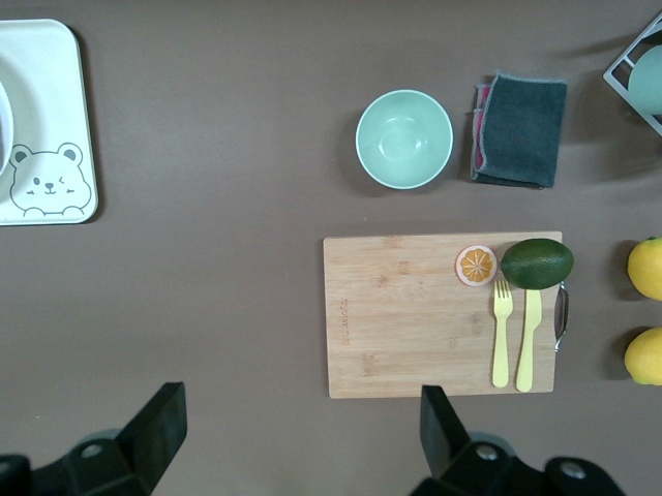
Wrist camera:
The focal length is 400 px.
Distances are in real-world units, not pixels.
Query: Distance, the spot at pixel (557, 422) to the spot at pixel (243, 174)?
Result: 59.2 cm
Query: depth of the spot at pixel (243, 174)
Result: 55.8 cm
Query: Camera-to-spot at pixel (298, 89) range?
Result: 54.0 cm
